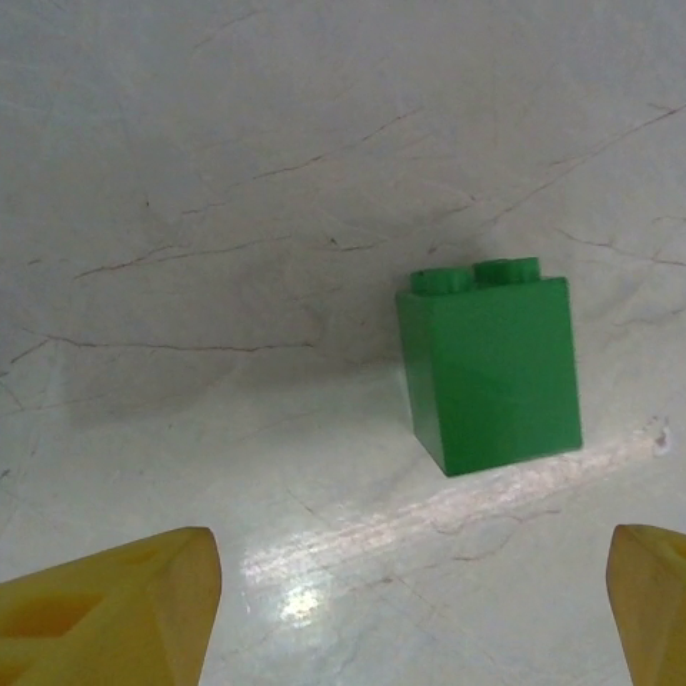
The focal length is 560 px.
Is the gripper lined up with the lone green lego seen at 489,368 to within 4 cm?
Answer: Yes.
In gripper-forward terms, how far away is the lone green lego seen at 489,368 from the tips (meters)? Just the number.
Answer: 0.03
